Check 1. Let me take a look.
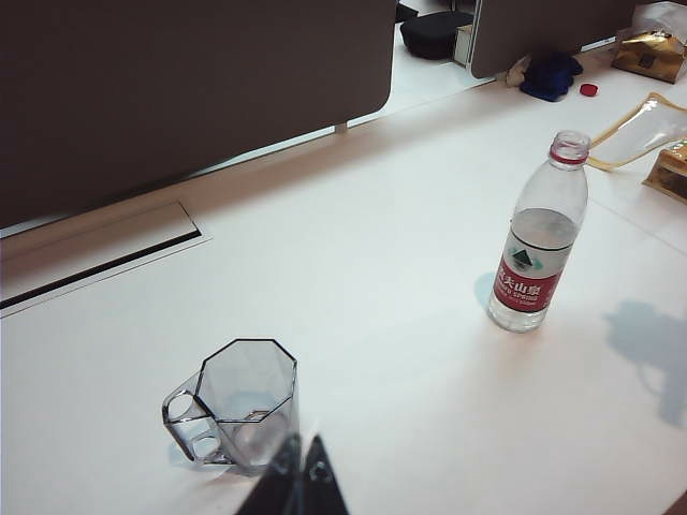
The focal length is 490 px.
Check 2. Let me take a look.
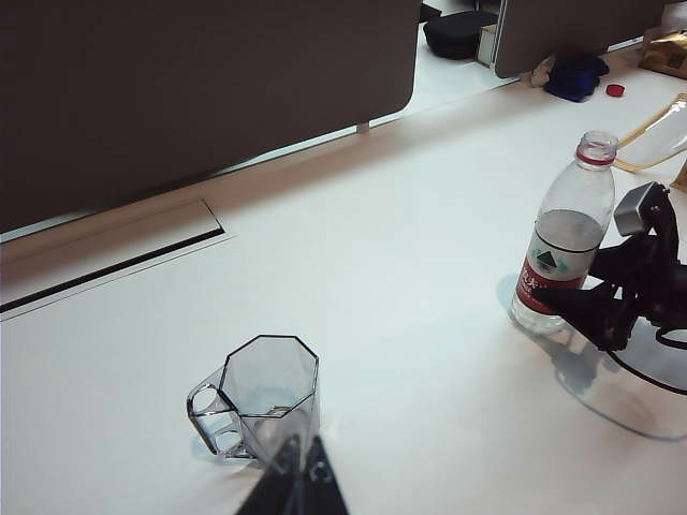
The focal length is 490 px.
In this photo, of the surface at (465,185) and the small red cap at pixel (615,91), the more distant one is the small red cap at pixel (615,91).
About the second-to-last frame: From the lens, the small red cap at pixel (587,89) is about 1.002 m away.
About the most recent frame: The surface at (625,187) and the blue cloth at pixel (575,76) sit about 0.340 m from each other.
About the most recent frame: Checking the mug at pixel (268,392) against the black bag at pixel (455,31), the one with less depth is the mug.
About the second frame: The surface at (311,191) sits 0.756 m from the camera.
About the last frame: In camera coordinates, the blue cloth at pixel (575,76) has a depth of 0.977 m.
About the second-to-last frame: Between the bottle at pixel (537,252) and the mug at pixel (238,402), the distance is 0.316 m.
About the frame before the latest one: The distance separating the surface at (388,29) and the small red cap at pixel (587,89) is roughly 0.477 m.
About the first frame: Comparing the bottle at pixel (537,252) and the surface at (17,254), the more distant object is the surface at (17,254).
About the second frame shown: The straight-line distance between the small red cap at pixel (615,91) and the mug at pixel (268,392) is 0.921 m.
